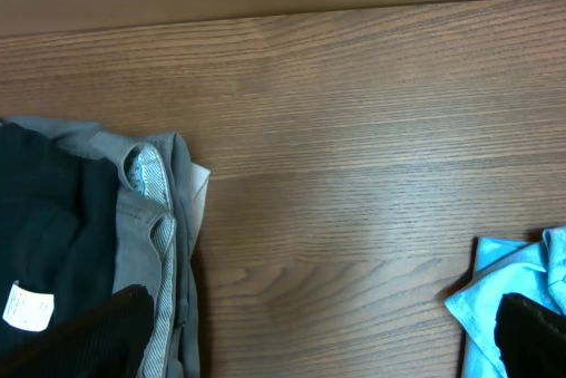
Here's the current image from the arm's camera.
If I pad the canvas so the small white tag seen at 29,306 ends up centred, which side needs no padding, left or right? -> right
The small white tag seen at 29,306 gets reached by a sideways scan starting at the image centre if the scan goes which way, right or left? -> left
